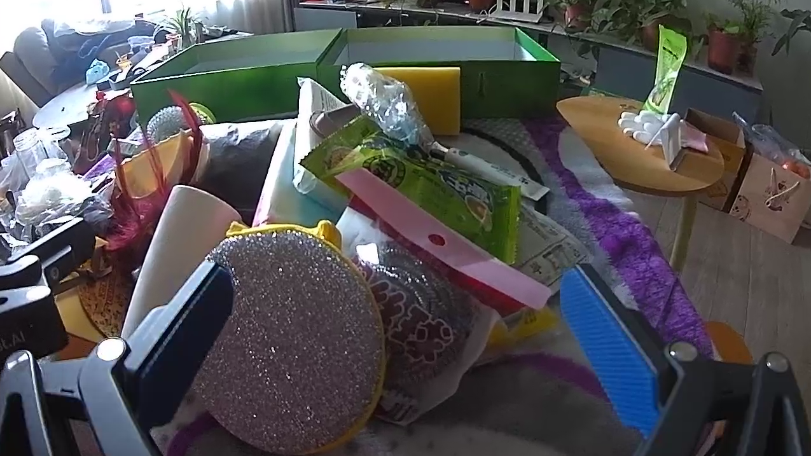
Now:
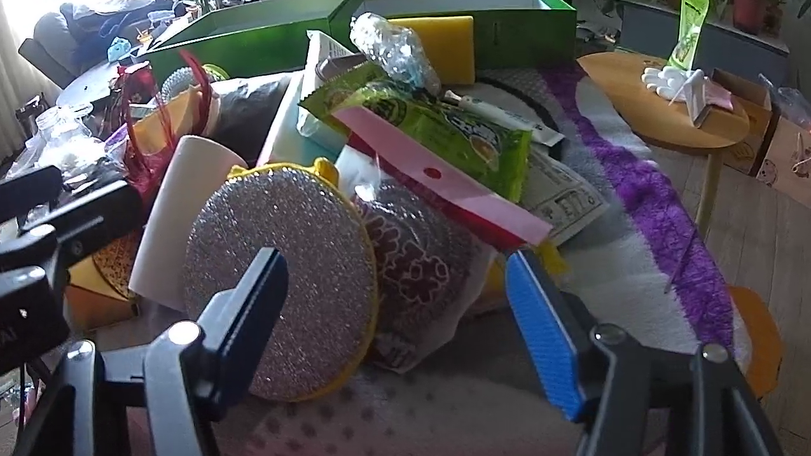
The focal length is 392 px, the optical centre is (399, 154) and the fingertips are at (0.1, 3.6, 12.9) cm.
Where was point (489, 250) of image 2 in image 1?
[491, 312]
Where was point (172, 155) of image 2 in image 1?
[164, 203]
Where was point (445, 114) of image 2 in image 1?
[440, 173]
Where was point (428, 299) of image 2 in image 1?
[432, 358]
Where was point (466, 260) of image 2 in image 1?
[467, 321]
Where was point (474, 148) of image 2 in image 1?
[469, 209]
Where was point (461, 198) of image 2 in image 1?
[465, 264]
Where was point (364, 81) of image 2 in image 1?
[360, 138]
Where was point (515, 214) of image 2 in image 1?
[515, 278]
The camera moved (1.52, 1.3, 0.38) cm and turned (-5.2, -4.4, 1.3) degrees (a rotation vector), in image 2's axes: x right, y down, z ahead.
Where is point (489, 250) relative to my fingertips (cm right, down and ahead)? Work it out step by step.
In image 1: (491, 312)
Lens distortion: too large to triangulate
Depth by eye: about 15.0 cm
Right of the camera: about 3.6 cm
Down from the camera: about 3.8 cm
Offset = (right, down, depth) - fingertips = (3.6, 3.8, 15.0) - (0.1, 3.6, 12.9) = (3.5, 0.2, 2.1) cm
Between the fingers? no
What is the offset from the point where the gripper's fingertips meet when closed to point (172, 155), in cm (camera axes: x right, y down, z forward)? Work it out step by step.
In image 1: (164, 203)
Lens distortion: too large to triangulate
Depth by eye: about 23.7 cm
Right of the camera: about -15.7 cm
Down from the camera: about 0.0 cm
Offset = (right, down, depth) - fingertips = (-15.7, 0.0, 23.7) - (0.1, 3.6, 12.9) = (-15.8, -3.6, 10.8) cm
Between the fingers? no
